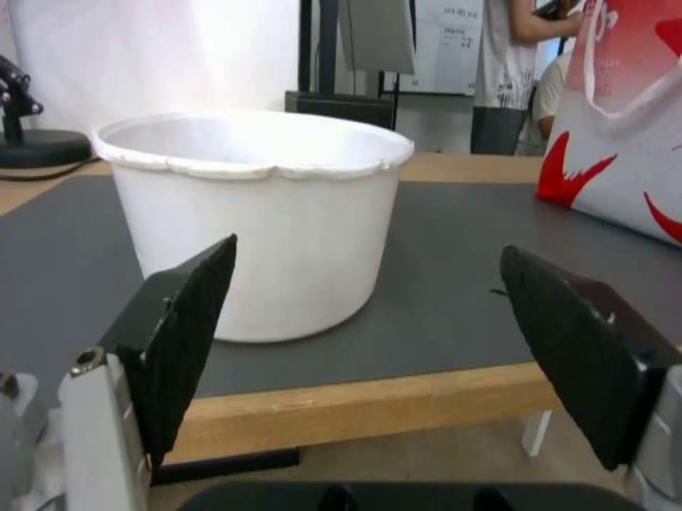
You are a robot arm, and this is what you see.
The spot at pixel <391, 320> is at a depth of 10.3 in.
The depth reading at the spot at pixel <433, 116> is 123.5 in.
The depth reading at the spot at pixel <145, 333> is 3.1 in.
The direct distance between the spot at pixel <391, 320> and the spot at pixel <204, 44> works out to 26.4 in.
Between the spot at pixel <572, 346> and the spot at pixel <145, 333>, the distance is 4.2 in.
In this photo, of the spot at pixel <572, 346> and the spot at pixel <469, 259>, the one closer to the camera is the spot at pixel <572, 346>.
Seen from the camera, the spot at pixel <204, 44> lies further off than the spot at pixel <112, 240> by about 15.1 in.
